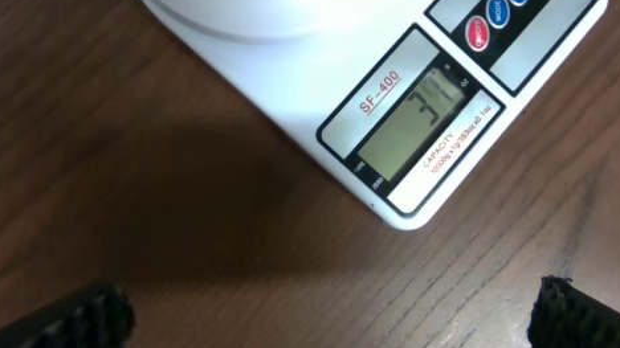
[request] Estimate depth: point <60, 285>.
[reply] 20.5 centimeters
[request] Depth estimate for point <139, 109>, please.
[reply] 21.1 centimeters
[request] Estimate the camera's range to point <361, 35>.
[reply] 18.4 centimeters
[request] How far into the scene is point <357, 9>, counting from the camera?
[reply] 18.1 centimeters
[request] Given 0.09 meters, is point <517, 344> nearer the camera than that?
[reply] nope
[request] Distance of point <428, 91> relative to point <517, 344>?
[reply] 12.0 centimeters
